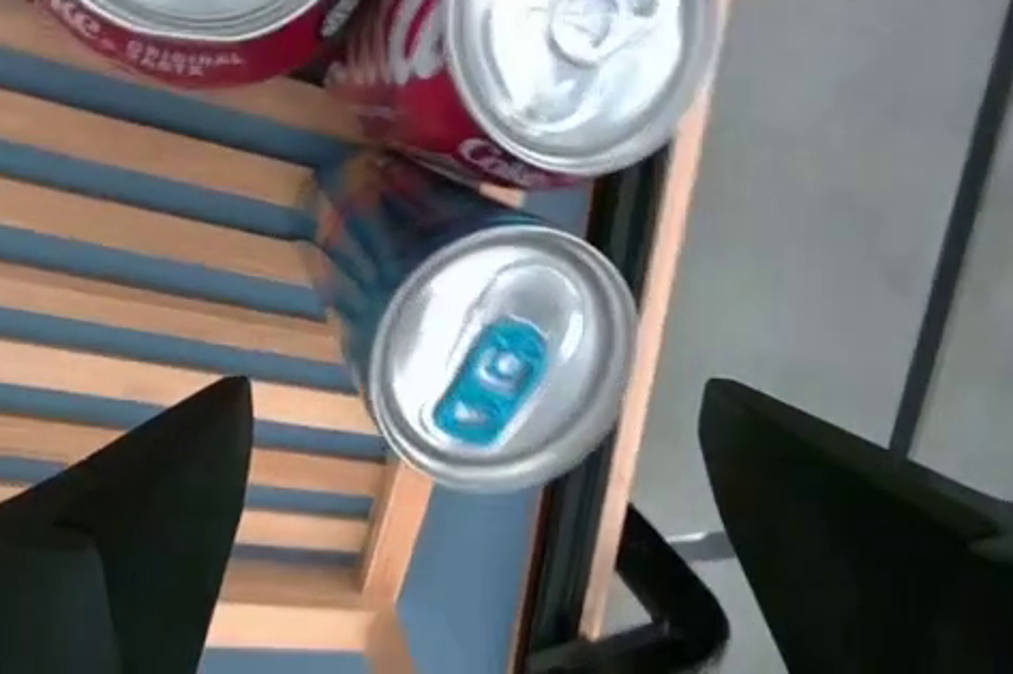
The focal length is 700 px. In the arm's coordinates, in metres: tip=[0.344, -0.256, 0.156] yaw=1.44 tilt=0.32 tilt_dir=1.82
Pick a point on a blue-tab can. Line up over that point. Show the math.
Blue-tab can: at (480, 307)
Spot straight below the gripper: (447, 375)
Gap right in the image ≈ 0.005 m
Gap up in the image ≈ 0.013 m
Image right, in the arm's axes = (cos(yaw), sin(yaw)) = (cos(1.44), sin(1.44)) = (0.130, 0.991)
Image up, in the arm's axes = (-sin(yaw), cos(yaw)) = (-0.991, 0.130)
Move = gap right * image right + gap up * image up = 0.005 * (0.130, 0.991) + 0.013 * (-0.991, 0.130) = (-0.012, 0.007) m
Goal = tip + move = (0.344, -0.256) + (-0.012, 0.007) = (0.332, -0.249) m
Distance to move = sqrt((-0.012)^2 + 0.007^2) = 0.014 m
Lined up to begin with (within 0.02 m)? 0.014 < 0.02, so yes
